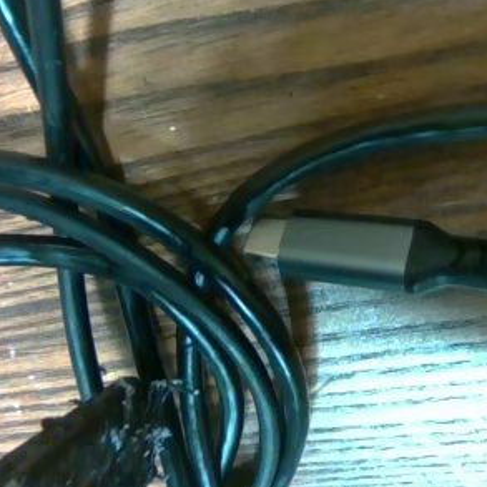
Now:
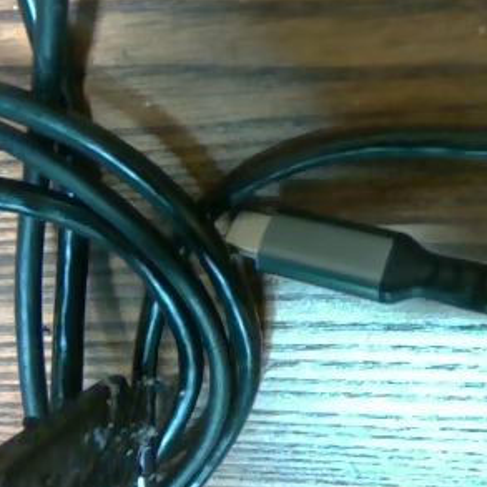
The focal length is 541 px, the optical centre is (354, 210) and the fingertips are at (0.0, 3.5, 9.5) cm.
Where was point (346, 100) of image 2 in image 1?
[370, 95]
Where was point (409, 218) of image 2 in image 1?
[449, 209]
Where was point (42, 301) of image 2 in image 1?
[93, 341]
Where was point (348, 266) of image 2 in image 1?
[369, 261]
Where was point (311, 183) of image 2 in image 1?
[336, 184]
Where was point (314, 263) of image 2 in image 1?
[335, 261]
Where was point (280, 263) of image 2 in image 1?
[301, 267]
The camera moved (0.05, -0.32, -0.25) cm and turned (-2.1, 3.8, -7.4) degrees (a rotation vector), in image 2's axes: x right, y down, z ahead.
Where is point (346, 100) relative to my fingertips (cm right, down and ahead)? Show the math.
Same point in image 1: (370, 95)
Lens distortion: small
With the camera's turn undone = (370, 95) rotated by (2.1, -3.8, 7.4) degrees = (350, 75)
Shift in y = 75 − 100 = -25 px
Pixels from centre = 75 − 210 = -135 px
Depth = (focal length × move down − pixels from centre × move ahead) ÷ shift = (541 × (-0.32) − (-135) × (-0.25)) ÷ (-25) = (-173.12 − 33.75) ÷ (-25) = -206.87 ÷ (-25) = 8.3 cm
Right of the camera = (x − centre x) × depth ÷ focal length = (346 − 354) × 8.3 ÷ 541 = -0.1 cm
Down from the camera = (y − centre y) × depth ÷ focal length = (100 − 210) × 8.3 ÷ 541 = -1.7 cm
From the fingertips = (right, down, depth) − fingertips = (-0.1, -1.7, 8.3) − (0.0, 3.5, 9.5) = (-0.1, -5.2, -1.2) cm
Between the fingers? no
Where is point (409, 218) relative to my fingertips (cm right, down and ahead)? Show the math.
Same point in image 1: (449, 209)
Lens distortion: small
With the camera's turn undone = (449, 209) rotated by (2.1, -3.8, 7.4) degrees = (413, 199)
Shift in y = 199 − 218 = -19 px
Pixels from centre = 199 − 210 = -11 px
Depth = (focal length × move down − pixels from centre × move ahead) ÷ shift = (541 × (-0.32) − (-11) × (-0.25)) ÷ (-19) = (-173.12 − 2.75) ÷ (-19) = -175.87 ÷ (-19) = 9.3 cm
Right of the camera = (x − centre x) × depth ÷ focal length = (409 − 354) × 9.3 ÷ 541 = 0.9 cm
Down from the camera = (y − centre y) × depth ÷ focal length = (218 − 210) × 9.3 ÷ 541 = 0.1 cm
From the fingertips = (right, down, depth) − fingertips = (0.9, 0.1, 9.3) − (0.0, 3.5, 9.5) = (0.9, -3.4, -0.2) cm
Between the fingers? no
